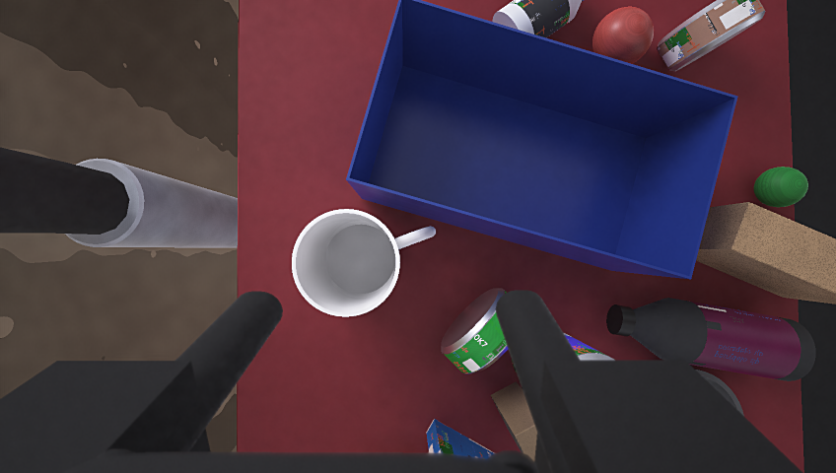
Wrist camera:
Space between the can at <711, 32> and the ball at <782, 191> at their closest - 5.6 inches
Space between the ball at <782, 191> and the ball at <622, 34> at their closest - 7.2 inches
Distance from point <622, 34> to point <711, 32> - 3.0 inches
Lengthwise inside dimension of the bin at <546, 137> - 11.0 inches
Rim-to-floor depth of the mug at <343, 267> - 4.3 inches
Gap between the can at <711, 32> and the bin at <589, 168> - 2.5 inches
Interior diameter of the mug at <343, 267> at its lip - 3.1 inches
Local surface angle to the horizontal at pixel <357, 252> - 0°
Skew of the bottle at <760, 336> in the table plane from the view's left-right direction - 10°
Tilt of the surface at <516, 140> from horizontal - 0°
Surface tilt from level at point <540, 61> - 90°
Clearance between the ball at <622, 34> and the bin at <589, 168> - 2.1 inches
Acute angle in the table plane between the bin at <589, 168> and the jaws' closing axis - 16°
